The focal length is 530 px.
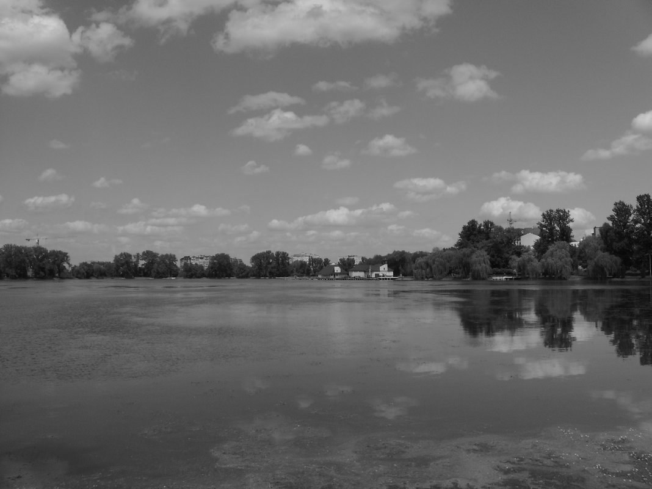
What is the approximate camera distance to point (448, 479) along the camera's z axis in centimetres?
577

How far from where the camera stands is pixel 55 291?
68.5 m

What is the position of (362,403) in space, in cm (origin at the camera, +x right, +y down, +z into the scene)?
(64, 274, 904)

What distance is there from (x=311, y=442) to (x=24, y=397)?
20.9 feet

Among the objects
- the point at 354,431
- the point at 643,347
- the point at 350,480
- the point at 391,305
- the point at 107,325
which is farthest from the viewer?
the point at 391,305

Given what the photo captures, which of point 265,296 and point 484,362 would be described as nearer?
point 484,362

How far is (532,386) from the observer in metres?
10.1

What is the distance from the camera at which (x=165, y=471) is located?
242 inches

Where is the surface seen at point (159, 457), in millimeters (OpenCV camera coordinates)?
(-2091, 2678, 6609)

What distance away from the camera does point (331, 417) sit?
8.21 metres

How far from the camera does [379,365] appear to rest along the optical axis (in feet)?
41.4

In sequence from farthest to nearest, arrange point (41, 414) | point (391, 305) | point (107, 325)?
point (391, 305) → point (107, 325) → point (41, 414)

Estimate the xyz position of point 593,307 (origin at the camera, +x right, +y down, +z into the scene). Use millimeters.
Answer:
(14018, 3332, 27594)

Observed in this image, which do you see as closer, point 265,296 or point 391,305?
point 391,305

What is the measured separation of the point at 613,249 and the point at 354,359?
70283 millimetres

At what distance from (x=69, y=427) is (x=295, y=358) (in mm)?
6605

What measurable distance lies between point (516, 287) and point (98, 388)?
53.0 meters

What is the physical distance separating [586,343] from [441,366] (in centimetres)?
575

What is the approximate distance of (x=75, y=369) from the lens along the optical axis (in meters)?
12.8

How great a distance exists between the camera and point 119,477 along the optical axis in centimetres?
602

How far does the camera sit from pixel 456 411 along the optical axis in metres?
8.41

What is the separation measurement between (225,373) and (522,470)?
24.8ft

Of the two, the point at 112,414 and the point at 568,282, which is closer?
the point at 112,414
